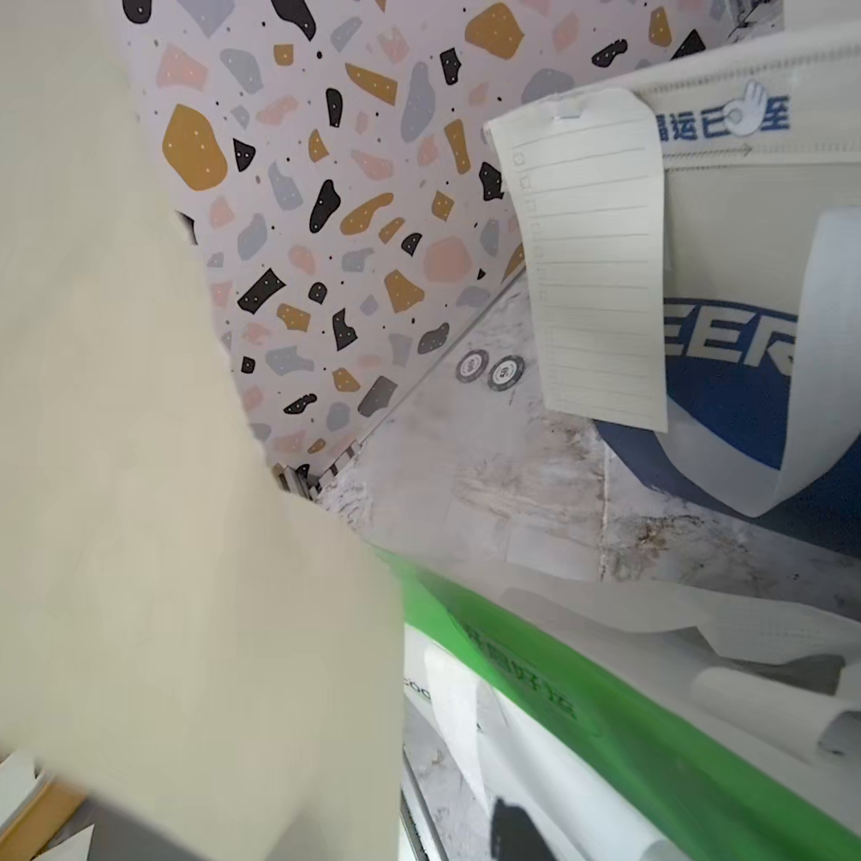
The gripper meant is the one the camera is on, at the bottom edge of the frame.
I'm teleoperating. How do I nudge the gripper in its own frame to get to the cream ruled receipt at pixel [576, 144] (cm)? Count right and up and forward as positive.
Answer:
7.3, 10.7, 20.8
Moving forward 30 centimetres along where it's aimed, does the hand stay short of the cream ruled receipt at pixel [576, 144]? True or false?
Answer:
False.
